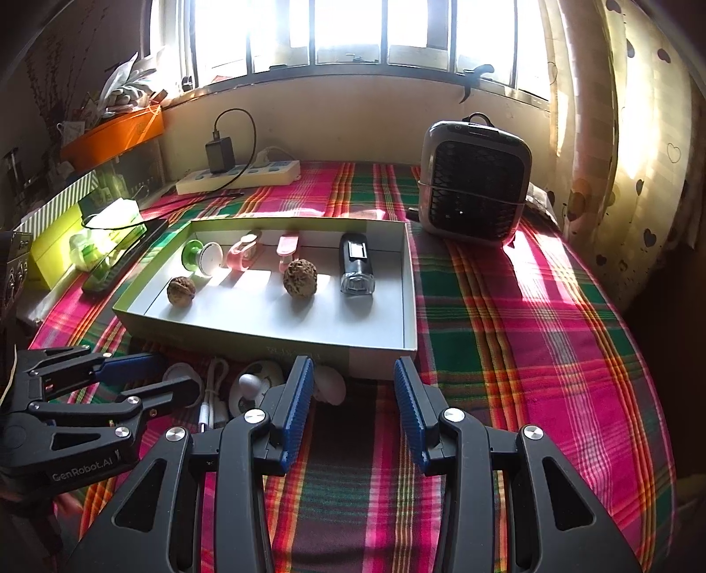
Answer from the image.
the spot at 421,316-the spot at 227,167 closer to camera: the spot at 421,316
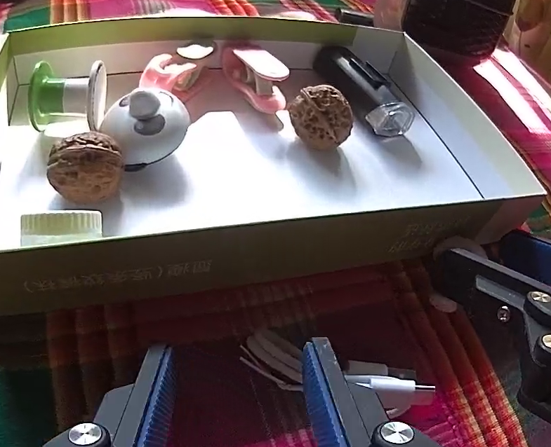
the spot at 226,436-the spot at 314,76 closer to camera: the spot at 226,436
